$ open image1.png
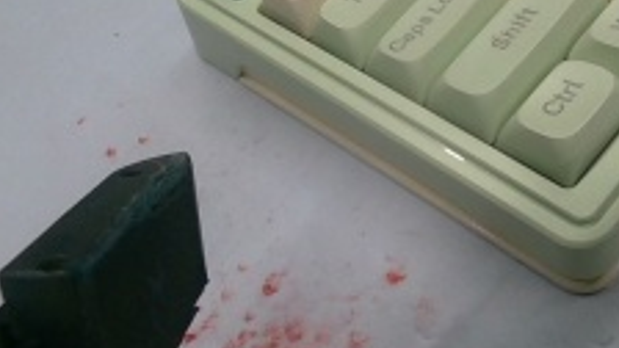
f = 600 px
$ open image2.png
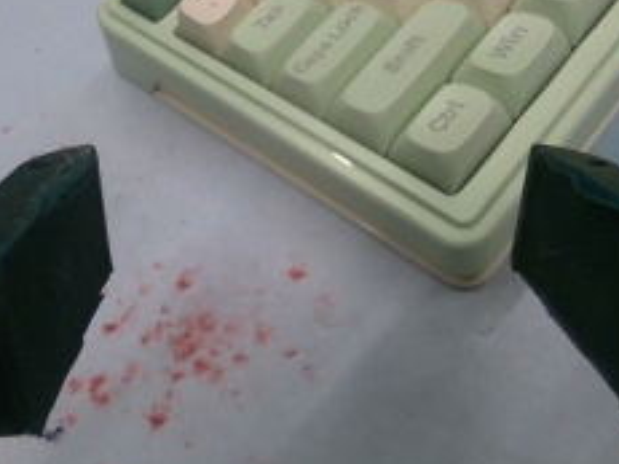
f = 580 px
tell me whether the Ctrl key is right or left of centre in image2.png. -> right
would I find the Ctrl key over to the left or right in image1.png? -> right
